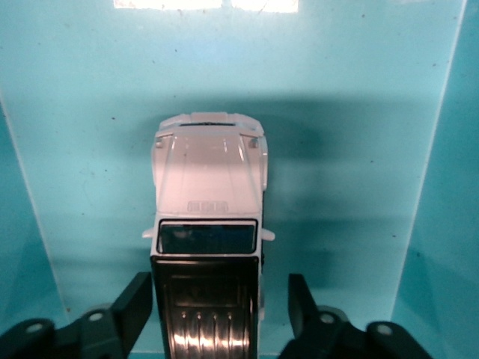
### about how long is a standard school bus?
around 12 metres, or 40 feet

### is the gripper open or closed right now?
it's open, with a gap between the two fingers.

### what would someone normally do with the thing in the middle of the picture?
play with it or display it

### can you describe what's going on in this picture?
a white toy vehicle with a dark roof sits on a light blue surface with raised sides, like the inside of a bin. two black gripper fingers reach in from the bottom, one on each side of it. some bright light is reflecting at the top.

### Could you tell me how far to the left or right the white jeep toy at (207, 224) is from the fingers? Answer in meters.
The left/right displacement of the white jeep toy at (207, 224) relative to the tool tip is 0.003 m left.

